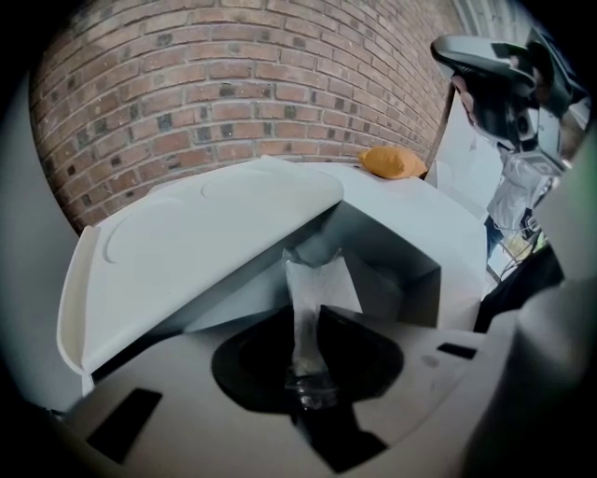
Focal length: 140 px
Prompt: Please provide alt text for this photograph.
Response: A gripper holds a clear plastic item over an open white bin beside a brick wall.

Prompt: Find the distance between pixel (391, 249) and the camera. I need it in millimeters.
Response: about 128 millimeters

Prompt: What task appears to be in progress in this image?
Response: Moving a plastic item into or out of a bin

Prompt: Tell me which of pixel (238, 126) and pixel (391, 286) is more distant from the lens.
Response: pixel (238, 126)

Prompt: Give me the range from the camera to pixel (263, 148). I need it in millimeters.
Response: about 401 millimeters

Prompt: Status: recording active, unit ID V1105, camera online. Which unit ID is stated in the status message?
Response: V1105

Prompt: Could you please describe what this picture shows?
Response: A fisheye view shows a gripper with a translucent plastic item at an open white container, with a brick wall and an orange object behind it.

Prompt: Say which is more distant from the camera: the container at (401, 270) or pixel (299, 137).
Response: pixel (299, 137)

